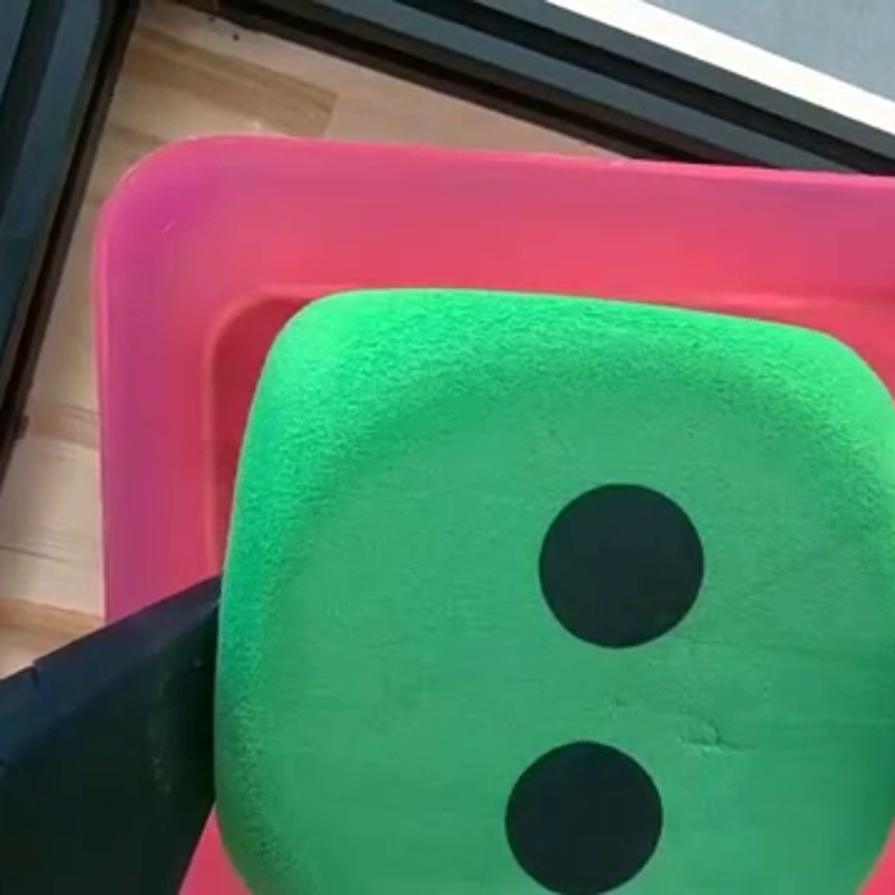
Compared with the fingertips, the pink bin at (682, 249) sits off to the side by 34 mm to the right.
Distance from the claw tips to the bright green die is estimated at 28 mm.
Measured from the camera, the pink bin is 182 mm away.
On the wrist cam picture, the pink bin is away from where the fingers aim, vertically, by 37 mm up.
